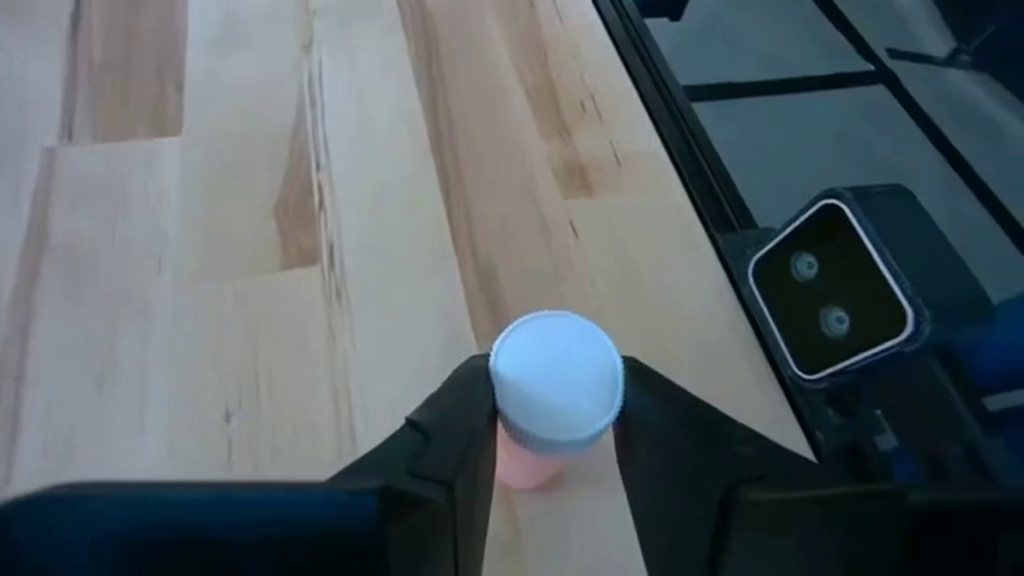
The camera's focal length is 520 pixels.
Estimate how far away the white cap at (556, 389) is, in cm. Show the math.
Actual size ≈ 2.7 cm
Edge pixels: (556, 311), (556, 453)
Apparent size = 453 - 311 = 142 px
Depth = focal length * actual size / apparent size = 520 * 2.7 / 142 = 9.9 cm
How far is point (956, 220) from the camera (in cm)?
136.1
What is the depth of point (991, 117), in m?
1.591
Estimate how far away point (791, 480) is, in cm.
6.0
